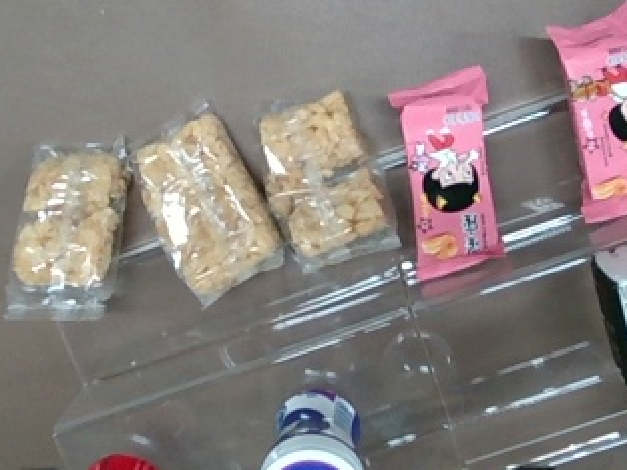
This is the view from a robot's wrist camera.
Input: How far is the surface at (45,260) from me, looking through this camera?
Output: Roughly 50.2 centimeters
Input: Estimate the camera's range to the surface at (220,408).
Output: Roughly 56.2 centimeters
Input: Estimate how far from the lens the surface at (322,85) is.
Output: Roughly 51.7 centimeters
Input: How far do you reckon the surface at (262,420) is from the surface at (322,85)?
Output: Roughly 24.2 centimeters
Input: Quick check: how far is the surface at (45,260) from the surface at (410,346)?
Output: Roughly 25.2 centimeters
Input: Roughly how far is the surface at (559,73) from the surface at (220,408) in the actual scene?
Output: Roughly 33.2 centimeters
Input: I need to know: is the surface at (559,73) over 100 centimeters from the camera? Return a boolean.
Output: False
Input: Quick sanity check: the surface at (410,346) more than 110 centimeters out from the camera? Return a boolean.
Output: False
